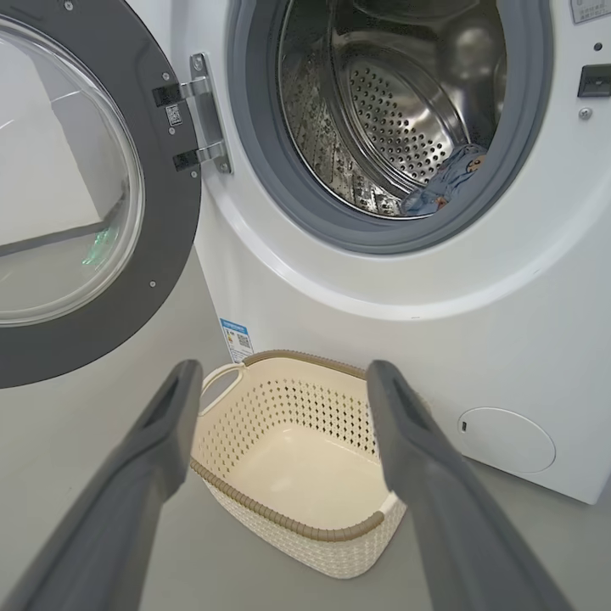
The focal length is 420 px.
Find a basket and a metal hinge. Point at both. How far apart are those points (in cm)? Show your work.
Basket: pixel (284, 463), depth: about 60.5 cm
Metal hinge: pixel (198, 90), depth: about 47.4 cm
Offset in the image plane: about 48.6 cm
Depth offset = 60.5 - 47.4 = 13.1 cm
Distance = sqrt(offset in the image plane^2 + depth offset^2) = sqrt(48.6^2 + 13.1^2) = 50.3 cm
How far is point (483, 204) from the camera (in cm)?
37.0
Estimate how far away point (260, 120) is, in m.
0.488
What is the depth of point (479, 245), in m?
0.395
